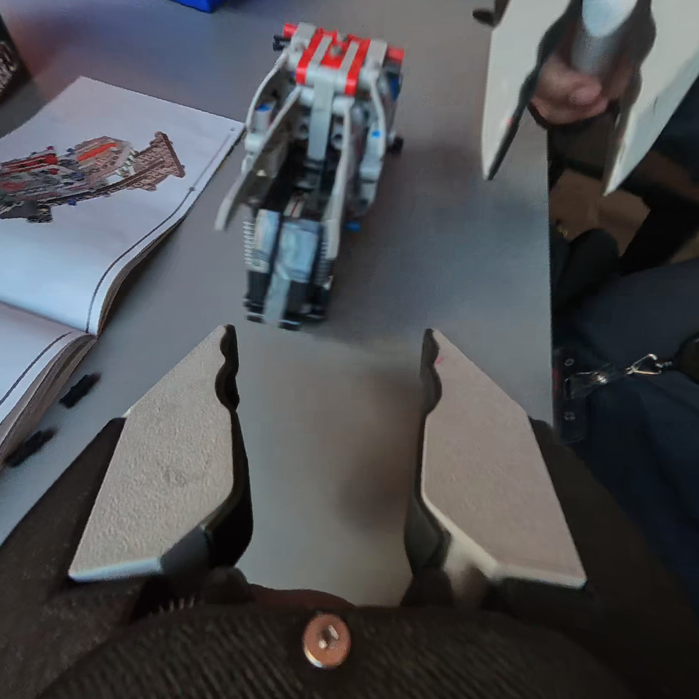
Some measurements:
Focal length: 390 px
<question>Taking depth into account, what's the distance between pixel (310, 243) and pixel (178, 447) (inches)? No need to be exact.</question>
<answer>4 inches.</answer>
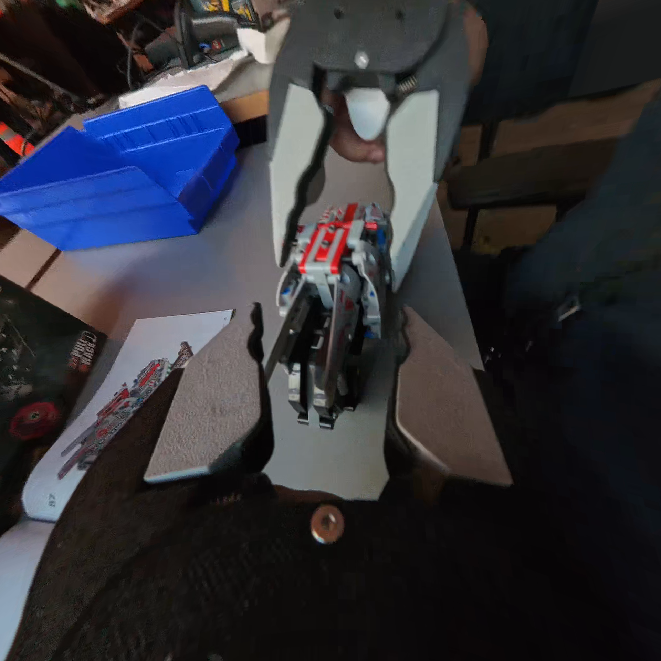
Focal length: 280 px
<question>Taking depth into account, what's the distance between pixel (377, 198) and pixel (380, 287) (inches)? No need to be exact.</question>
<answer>8 inches.</answer>
